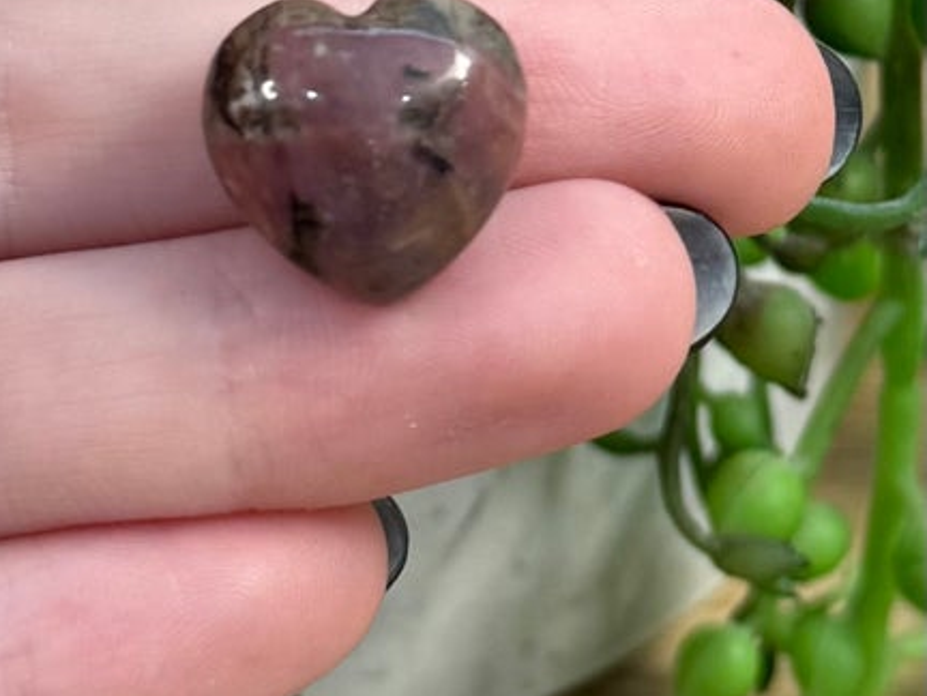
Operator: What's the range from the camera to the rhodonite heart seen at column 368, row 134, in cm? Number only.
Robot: 12.5
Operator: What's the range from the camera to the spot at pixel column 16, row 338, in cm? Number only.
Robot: 13.5
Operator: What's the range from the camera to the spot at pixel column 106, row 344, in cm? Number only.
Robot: 13.4
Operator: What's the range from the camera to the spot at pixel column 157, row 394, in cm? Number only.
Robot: 13.3
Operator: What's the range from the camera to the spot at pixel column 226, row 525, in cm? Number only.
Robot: 13.5
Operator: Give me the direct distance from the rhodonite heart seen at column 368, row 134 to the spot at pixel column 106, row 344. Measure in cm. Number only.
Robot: 1.9
